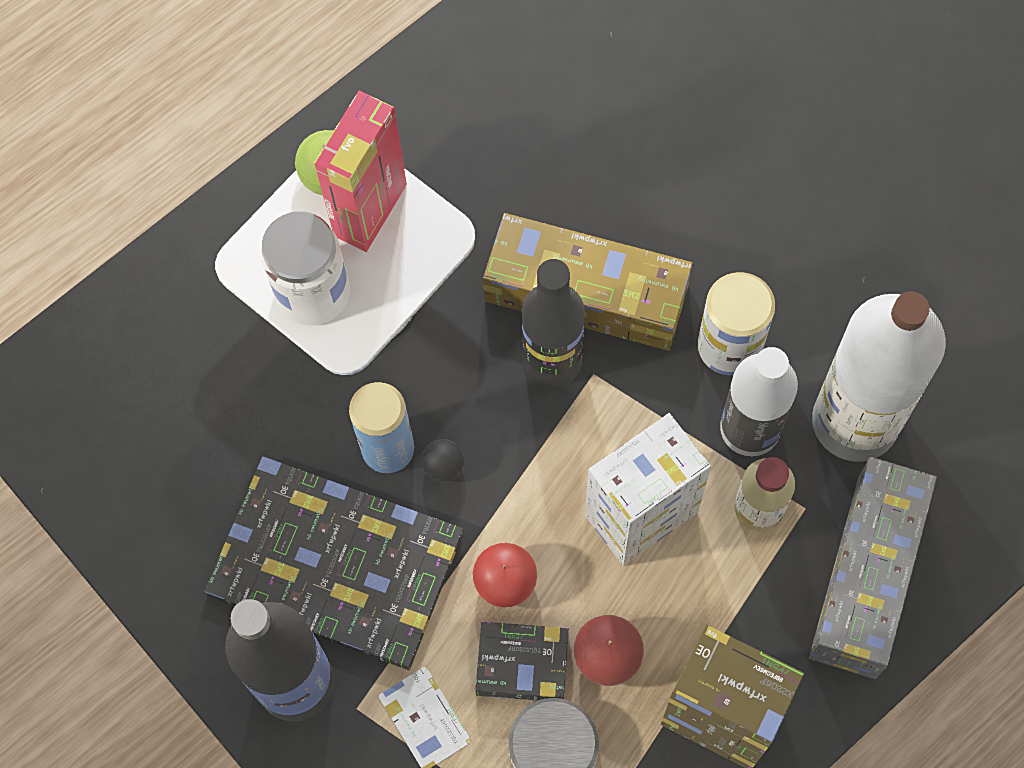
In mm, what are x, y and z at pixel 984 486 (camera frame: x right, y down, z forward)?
(470, 102, 1887)

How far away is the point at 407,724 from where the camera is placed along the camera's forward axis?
5.971 feet

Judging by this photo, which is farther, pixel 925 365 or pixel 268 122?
pixel 268 122

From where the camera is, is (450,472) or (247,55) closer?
(450,472)

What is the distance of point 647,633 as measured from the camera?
6.054ft

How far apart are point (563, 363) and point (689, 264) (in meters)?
0.165

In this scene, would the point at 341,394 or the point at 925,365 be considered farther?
the point at 341,394

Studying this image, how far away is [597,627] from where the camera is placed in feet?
5.874

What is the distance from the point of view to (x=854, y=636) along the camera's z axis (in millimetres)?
1768

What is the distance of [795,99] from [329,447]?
621mm

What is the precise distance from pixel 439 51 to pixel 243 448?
19.20 inches

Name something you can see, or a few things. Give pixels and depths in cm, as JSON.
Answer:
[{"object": "jar", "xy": [305, 268], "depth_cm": 172.8}, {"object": "can", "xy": [735, 321], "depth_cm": 181.9}]

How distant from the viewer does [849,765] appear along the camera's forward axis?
100.69 inches

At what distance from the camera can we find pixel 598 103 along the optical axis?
203.2 centimetres

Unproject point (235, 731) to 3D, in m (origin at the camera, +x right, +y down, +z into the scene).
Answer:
(-0.265, 0.333, 1.822)

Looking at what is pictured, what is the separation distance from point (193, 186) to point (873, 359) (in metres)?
1.454

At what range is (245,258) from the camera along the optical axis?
1863 millimetres

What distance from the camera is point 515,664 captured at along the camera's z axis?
5.937 feet
